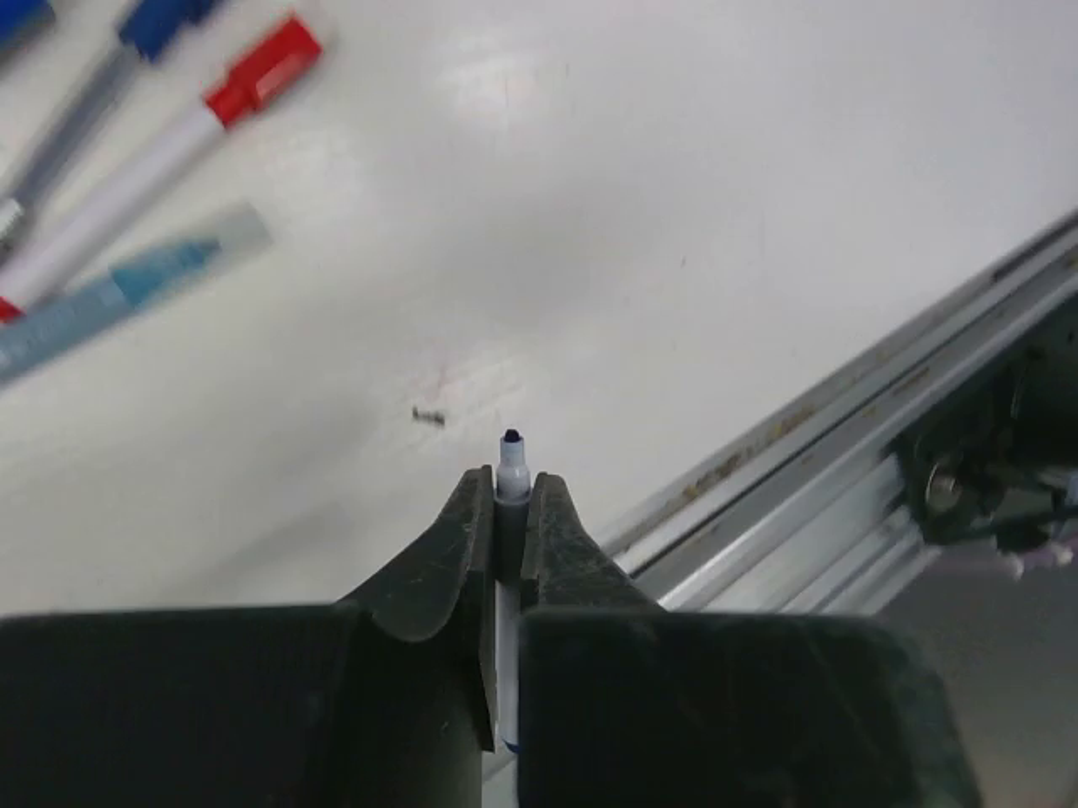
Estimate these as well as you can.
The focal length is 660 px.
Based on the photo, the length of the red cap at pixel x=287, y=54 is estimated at 3.3 centimetres.
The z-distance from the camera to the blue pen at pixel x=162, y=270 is 16.6 centimetres.
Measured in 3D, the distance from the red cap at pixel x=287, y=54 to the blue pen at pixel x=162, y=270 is 6.4 centimetres.
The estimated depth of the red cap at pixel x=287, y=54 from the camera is 16.9 centimetres.
